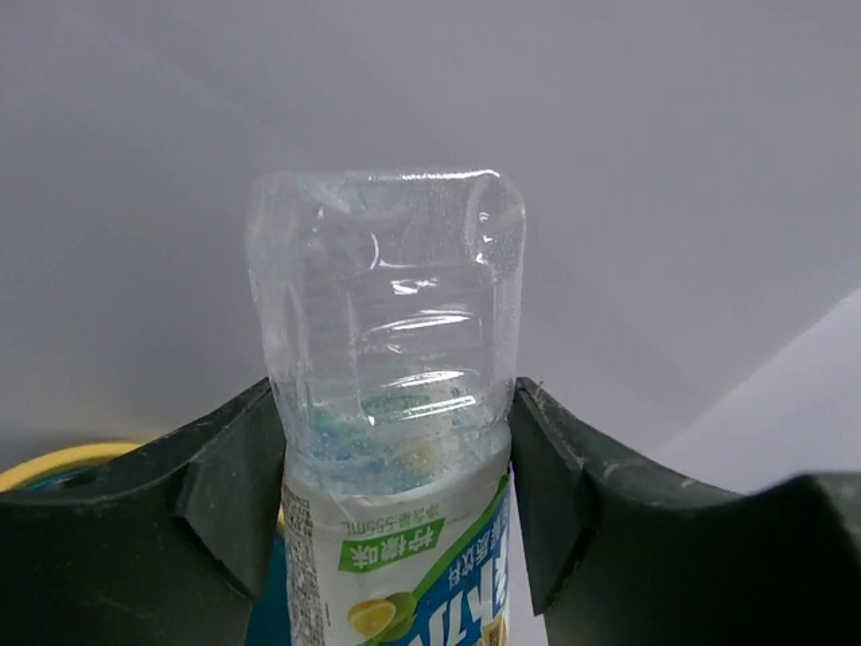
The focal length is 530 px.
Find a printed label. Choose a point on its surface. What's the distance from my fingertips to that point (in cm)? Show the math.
Where the fingertips would meet: at (401, 387), depth ≈ 14.9 cm
Printed label: at (405, 568), depth ≈ 12.0 cm
Forward = object depth - fingertip depth = 12.0 - 14.9 = -2.9 cm
Right of the fingertips ≈ 0.2 cm
Down from the fingertips ≈ 3.8 cm
Straight-line distance = √(forward² + right² + down²) = √((-2.9)² + 0.2² + 3.8²) = 4.8 cm
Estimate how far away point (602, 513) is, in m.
0.073
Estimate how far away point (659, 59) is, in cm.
33.9
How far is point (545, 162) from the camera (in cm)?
35.4
